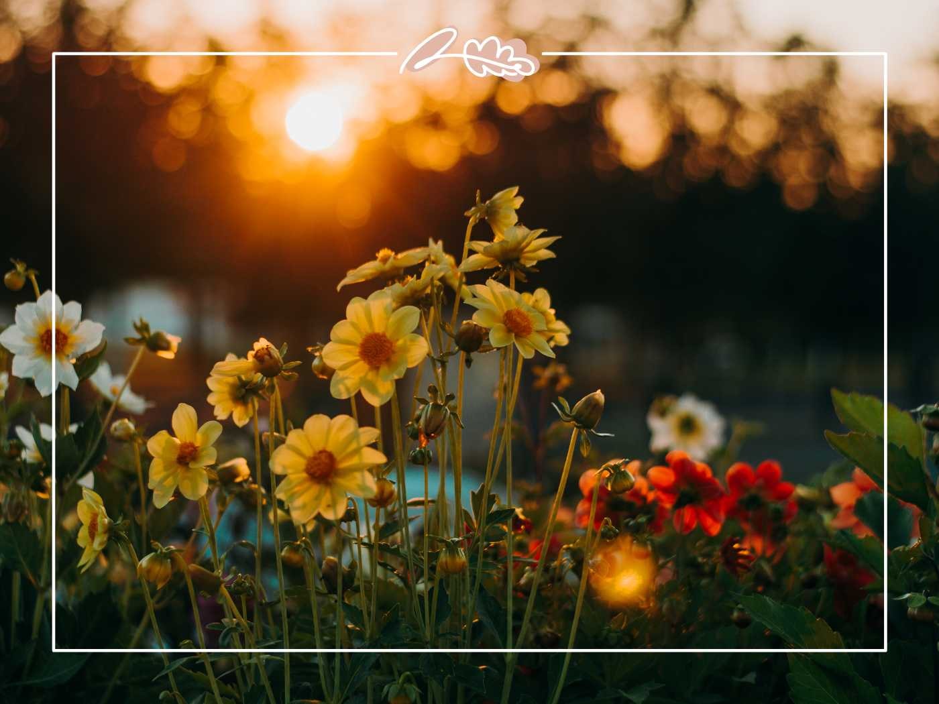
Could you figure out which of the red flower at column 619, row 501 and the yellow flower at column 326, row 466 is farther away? The red flower.
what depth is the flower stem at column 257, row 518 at ~1.04 m.
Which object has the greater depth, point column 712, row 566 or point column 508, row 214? Point column 712, row 566.
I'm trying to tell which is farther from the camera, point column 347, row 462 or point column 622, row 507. Point column 622, row 507.
